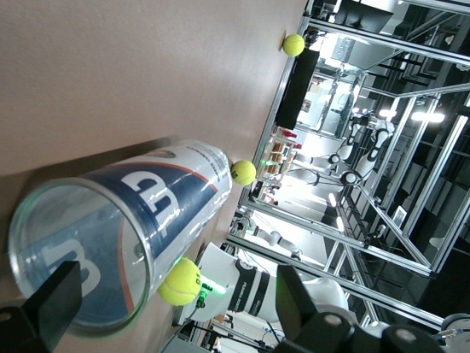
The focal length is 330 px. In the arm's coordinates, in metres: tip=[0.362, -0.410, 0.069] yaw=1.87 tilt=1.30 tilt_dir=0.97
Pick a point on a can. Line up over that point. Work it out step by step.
Can: at (133, 202)
Spot straight below the gripper: (76, 237)
Gap right in the image: about 0.020 m
Gap up in the image: about 0.026 m
Image right, in the arm's axes = (cos(yaw), sin(yaw)) = (cos(1.87), sin(1.87)) = (-0.295, 0.956)
Image up, in the arm's axes = (-sin(yaw), cos(yaw)) = (-0.956, -0.295)
Move = gap right * image right + gap up * image up = 0.020 * (-0.295, 0.956) + 0.026 * (-0.956, -0.295) = (-0.031, 0.011) m
Target = tip + move = (0.362, -0.410) + (-0.031, 0.011) = (0.331, -0.399) m
Length of the move = sqrt((-0.031)^2 + 0.011^2) = 0.033 m
Lined up before moving (within 0.02 m)? 0.033 >= 0.02, so no
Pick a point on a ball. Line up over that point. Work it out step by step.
Ball: at (178, 290)
Spot straight below the gripper: (76, 237)
Gap right in the image: about 0.060 m
Gap up in the image: about -0.317 m
Image right, in the arm's axes = (cos(yaw), sin(yaw)) = (cos(1.87), sin(1.87)) = (-0.295, 0.956)
Image up, in the arm's axes = (-sin(yaw), cos(yaw)) = (-0.956, -0.295)
Move = gap right * image right + gap up * image up = 0.060 * (-0.295, 0.956) + (-0.317) * (-0.956, -0.295) = (0.285, 0.151) m
Target = tip + move = (0.362, -0.410) + (0.285, 0.151) = (0.647, -0.259) m
Length of the move = sqrt(0.285^2 + 0.151^2) = 0.323 m
Lined up before moving (within 0.02 m)? 0.323 >= 0.02, so no
